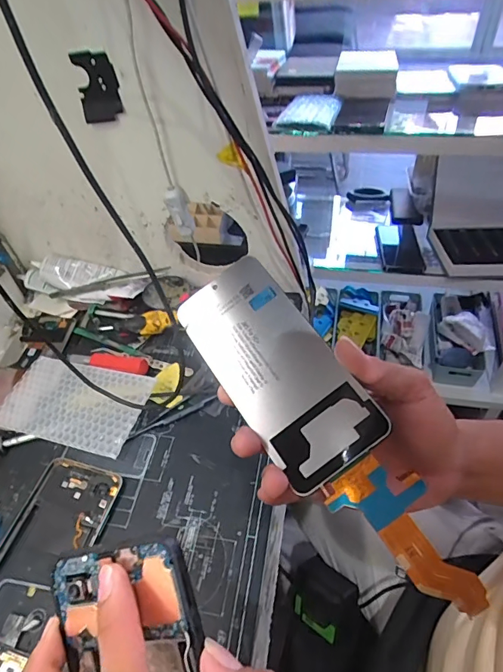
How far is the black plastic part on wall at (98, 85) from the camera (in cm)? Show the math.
Endpoints: (88, 51), (107, 122)
Physical size ≈ 6.7 cm
Size in the image = √((107 − 88)² + (122 − 51)²) = 73 px
Focal length ≈ 440 px
Depth = focal length × physical size ÷ size in the image = 440 × 6.7 ÷ 73 = 40.4 cm
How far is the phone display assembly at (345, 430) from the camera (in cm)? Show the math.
Endpoints: (230, 267), (472, 616)
Physical size ≈ 27.8 cm
Size in the image = √((472 − 230)² + (616 − 267)²) = 425 px
Depth = focal length × physical size ÷ size in the image = 440 × 27.8 ÷ 425 = 28.8 cm
